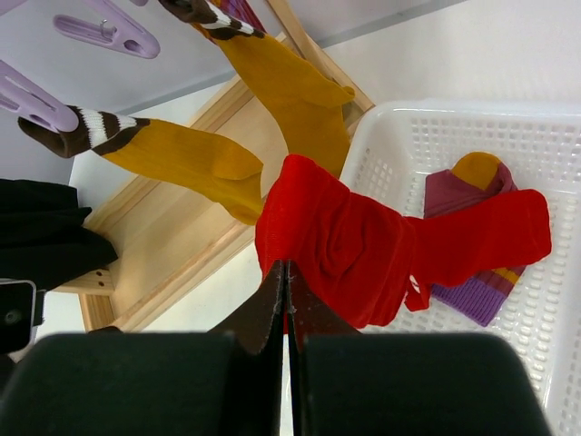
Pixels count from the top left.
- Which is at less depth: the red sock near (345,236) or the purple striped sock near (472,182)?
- The red sock.
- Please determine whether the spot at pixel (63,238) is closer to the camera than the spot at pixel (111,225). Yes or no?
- Yes.
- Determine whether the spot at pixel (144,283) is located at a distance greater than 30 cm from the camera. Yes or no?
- Yes.
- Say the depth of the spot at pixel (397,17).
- 53.3 cm.
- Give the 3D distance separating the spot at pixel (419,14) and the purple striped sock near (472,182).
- 28.9 cm.
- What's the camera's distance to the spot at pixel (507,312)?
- 36.1 cm.
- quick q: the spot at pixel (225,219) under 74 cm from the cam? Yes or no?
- Yes.
